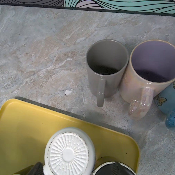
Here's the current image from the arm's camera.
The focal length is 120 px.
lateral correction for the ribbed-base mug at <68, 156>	Left
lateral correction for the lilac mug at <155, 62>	Right
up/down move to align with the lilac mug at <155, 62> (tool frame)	4.4 centimeters up
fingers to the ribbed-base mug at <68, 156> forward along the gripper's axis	7.9 centimeters
